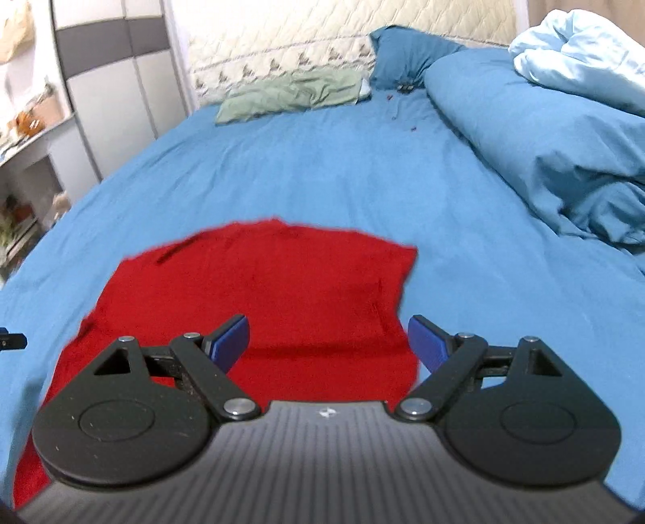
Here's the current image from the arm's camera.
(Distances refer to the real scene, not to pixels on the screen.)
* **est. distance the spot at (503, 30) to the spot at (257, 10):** 129.4 cm.
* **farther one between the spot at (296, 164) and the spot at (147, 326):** The spot at (296, 164).
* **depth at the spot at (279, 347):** 27.5 cm.
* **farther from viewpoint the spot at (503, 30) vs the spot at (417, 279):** The spot at (503, 30).
